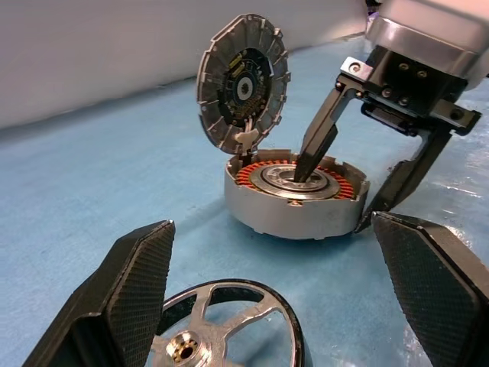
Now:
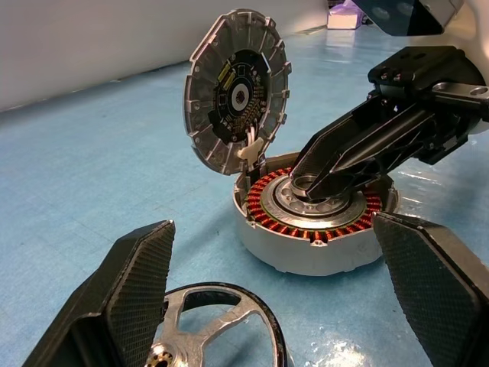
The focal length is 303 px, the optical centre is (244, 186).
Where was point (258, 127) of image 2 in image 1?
[256, 120]
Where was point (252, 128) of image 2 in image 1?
[250, 120]
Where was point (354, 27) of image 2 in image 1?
hidden
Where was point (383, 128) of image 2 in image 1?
moved
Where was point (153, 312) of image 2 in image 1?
on the gripper
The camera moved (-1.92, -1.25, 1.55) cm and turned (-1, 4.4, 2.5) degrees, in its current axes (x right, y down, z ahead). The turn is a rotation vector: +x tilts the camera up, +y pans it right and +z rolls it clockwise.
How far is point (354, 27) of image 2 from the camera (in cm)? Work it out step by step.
Match in image 1: hidden, so can't triangulate
Estimated depth ≈ 89.7 cm
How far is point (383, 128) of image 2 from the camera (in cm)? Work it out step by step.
Match in image 1: it moved, so can't triangulate
Estimated depth ≈ 15.6 cm
